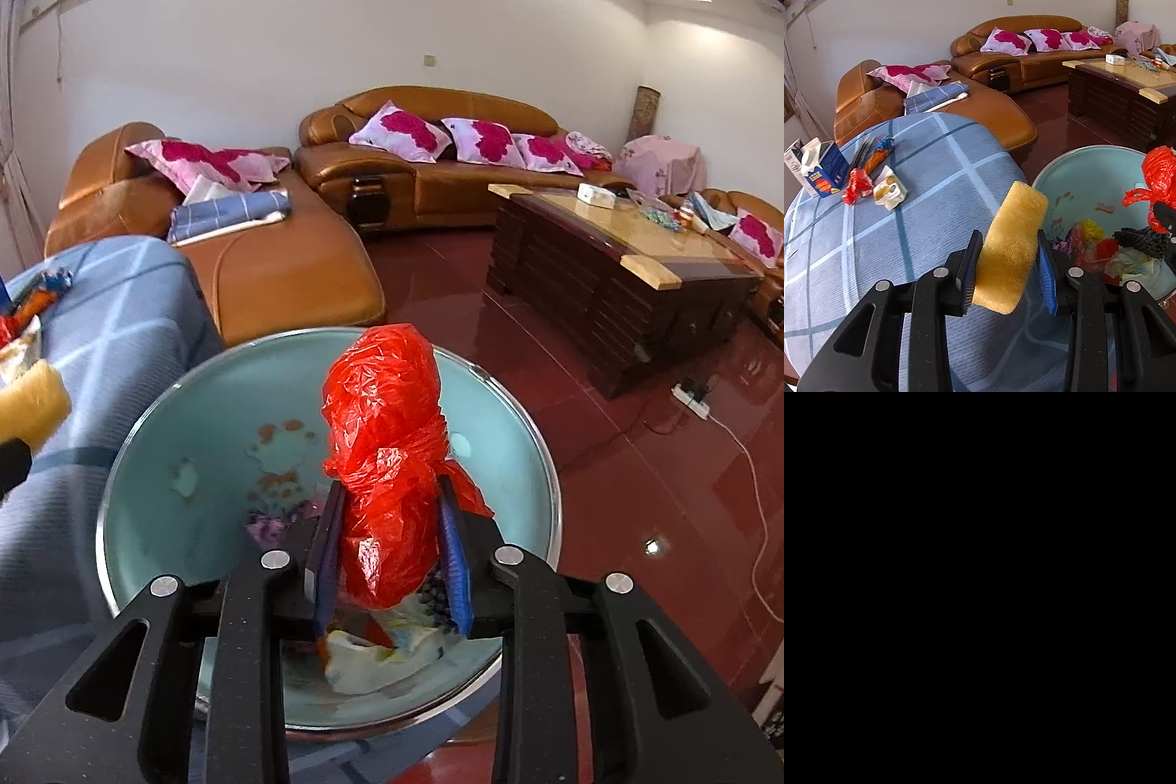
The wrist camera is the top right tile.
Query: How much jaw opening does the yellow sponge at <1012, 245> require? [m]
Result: Around 0.029 m, I'd say.
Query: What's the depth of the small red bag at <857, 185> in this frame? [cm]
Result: I'd say 23.0 cm.
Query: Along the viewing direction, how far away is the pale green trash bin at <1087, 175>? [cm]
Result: 28.4 cm or so.
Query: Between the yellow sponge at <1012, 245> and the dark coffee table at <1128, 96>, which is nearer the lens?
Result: The closer one is the yellow sponge.
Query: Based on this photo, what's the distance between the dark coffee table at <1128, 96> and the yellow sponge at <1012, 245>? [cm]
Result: About 119.8 cm apart.
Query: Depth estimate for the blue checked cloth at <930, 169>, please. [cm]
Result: About 25.3 cm.
